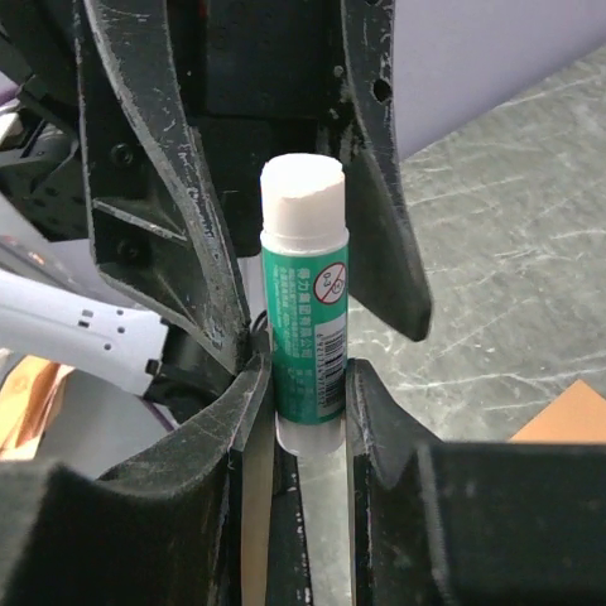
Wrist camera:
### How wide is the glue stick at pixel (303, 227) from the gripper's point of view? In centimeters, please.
1.8 cm

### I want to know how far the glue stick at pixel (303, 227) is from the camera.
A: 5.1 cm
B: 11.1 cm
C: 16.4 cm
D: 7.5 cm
B

